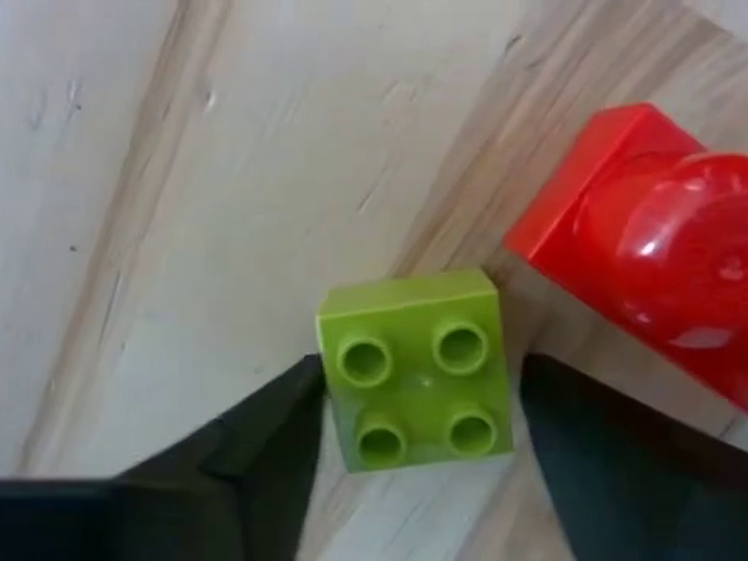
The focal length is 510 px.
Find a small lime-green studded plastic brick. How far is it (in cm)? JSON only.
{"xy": [407, 329], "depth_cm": 8.5}
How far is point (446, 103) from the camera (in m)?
0.093
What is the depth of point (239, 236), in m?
0.100
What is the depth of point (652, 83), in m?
0.091
